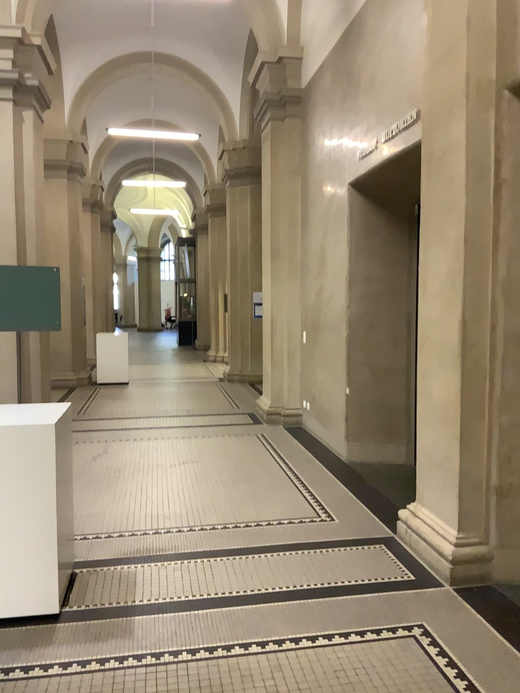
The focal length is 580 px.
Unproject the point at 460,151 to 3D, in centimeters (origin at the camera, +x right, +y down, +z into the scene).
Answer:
(114, -106, 327)

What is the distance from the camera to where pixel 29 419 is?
294 centimetres

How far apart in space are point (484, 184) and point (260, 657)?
269cm

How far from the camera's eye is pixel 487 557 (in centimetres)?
329

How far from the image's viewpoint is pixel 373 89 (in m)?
4.68

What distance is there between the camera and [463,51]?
321 cm

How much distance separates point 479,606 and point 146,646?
1.71 metres

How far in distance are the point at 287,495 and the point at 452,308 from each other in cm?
214

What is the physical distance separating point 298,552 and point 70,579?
1.38 m

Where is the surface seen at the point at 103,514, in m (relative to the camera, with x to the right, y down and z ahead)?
(-1.16, 1.30, 4.28)

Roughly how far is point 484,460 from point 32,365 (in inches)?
110

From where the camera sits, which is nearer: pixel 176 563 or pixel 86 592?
pixel 86 592

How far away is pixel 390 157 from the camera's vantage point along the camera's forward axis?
15.0 feet

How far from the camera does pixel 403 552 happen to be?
363cm

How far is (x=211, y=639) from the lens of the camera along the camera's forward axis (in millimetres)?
2719

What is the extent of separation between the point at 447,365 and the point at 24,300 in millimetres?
2622

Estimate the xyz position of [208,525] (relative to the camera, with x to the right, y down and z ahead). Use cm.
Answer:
(-36, 132, 409)

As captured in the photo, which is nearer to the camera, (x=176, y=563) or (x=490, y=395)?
(x=490, y=395)

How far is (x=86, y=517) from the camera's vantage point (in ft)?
13.9

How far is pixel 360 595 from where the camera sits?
3111mm
